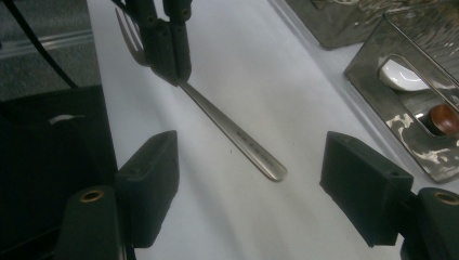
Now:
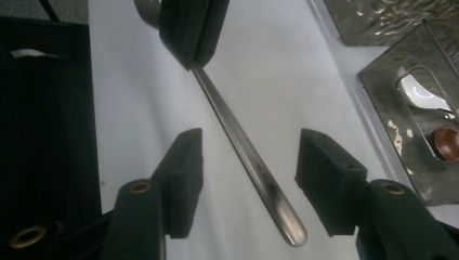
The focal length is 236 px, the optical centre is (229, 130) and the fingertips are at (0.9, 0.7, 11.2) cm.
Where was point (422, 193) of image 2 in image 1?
[430, 171]
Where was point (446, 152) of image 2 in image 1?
[447, 126]
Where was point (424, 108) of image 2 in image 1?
[416, 90]
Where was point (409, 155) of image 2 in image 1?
[409, 138]
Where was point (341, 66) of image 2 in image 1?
[326, 69]
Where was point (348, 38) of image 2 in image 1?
[327, 43]
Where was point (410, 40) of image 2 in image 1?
[379, 34]
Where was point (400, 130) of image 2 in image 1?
[395, 116]
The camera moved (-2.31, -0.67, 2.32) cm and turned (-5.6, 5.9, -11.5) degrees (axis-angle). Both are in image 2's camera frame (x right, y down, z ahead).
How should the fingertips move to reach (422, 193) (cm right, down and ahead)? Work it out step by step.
Same point in image 1: (430, 171)
Lens distortion: small
Without the rotation = (430, 171) rotated by (5.6, -5.9, 11.5) degrees = (380, 179)
Shift in x = 380 - 422 = -42 px
Pixels from centre = 380 - 229 = 151 px
Depth = (focal length * move right - pixels from centre * move ahead) / shift = (236 * (-2.31) - 151 * 2.32) / (-42) = (-545.16 - 350.32) / (-42) = -895.48 / (-42) = 21.3 cm
Right of the camera ~ 17.7 cm
Down from the camera ~ 5.8 cm
From the fingertips = (right, down, depth) - fingertips = (17.7, 5.8, 21.3) - (0.9, 0.7, 11.2) = (16.8, 5.1, 10.1) cm
If I closed now, would that point be between the fingertips? no
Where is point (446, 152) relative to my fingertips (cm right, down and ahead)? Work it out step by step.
Same point in image 1: (447, 126)
Lens distortion: small
Without the rotation = (447, 126) rotated by (5.6, -5.9, 11.5) degrees = (404, 142)
Shift in x = 404 - 446 = -42 px
Pixels from centre = 404 - 229 = 175 px
Depth = (focal length * move right - pixels from centre * move ahead) / shift = (236 * (-2.31) - 175 * 2.32) / (-42) = (-545.16 - 406) / (-42) = -951.16 / (-42) = 22.6 cm
Right of the camera ~ 21.0 cm
Down from the camera ~ 2.1 cm
From the fingertips = (right, down, depth) - fingertips = (21.0, 2.1, 22.6) - (0.9, 0.7, 11.2) = (20.1, 1.4, 11.4) cm
If I closed now, would that point be between the fingertips? no
